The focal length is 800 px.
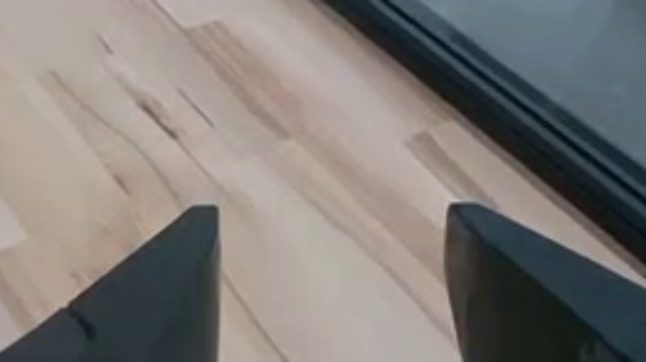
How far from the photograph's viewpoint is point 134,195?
0.321 m

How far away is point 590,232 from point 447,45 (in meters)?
0.127

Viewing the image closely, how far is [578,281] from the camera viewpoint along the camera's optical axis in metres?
0.082

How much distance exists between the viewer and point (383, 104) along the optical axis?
16.15 inches

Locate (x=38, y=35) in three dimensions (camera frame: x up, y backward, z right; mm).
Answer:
(71, -375, -139)

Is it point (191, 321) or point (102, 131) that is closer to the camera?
point (191, 321)

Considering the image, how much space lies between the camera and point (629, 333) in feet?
0.236

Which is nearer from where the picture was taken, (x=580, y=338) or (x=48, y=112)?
(x=580, y=338)

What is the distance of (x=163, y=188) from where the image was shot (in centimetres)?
32.8

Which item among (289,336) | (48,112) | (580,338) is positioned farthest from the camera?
(48,112)

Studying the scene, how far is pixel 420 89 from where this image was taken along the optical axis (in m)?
0.428

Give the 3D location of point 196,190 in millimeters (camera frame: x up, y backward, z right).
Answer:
(-4, -332, -53)

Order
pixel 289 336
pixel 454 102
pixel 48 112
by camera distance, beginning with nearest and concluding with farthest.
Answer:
pixel 289 336 → pixel 48 112 → pixel 454 102

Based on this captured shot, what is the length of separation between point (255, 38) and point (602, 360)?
0.369 meters

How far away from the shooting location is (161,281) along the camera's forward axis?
0.266 ft

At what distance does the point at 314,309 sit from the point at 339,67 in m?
0.159

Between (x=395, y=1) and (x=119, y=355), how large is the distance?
1.364 feet

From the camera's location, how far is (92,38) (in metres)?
0.385

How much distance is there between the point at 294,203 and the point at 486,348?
0.821ft

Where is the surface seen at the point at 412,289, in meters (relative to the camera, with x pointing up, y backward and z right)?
(-0.042, -0.327, 0.035)

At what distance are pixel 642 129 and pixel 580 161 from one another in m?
1.820

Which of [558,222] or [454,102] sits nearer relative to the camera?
[558,222]

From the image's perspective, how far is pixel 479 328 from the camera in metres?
0.096
